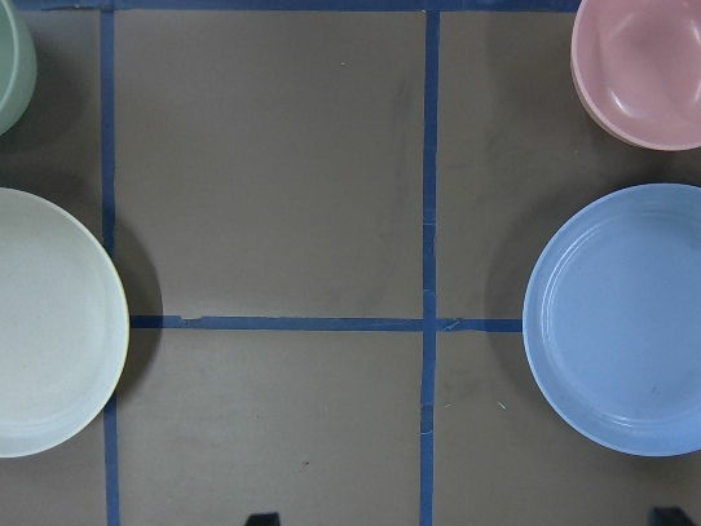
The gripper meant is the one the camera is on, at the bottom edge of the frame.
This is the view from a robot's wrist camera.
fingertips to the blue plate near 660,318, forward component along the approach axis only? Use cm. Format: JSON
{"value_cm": 30.5}
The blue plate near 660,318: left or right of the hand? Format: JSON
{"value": "right"}
